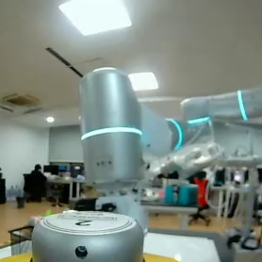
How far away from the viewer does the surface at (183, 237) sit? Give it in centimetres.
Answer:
67.9 cm
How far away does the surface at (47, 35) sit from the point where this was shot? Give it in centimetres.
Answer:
214.4 cm
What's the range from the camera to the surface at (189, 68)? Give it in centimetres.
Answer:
304.5 cm
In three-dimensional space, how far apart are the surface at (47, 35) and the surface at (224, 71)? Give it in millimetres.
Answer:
2637 mm
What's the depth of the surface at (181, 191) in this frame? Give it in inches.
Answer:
63.8 in
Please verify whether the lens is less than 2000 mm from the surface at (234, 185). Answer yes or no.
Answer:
no
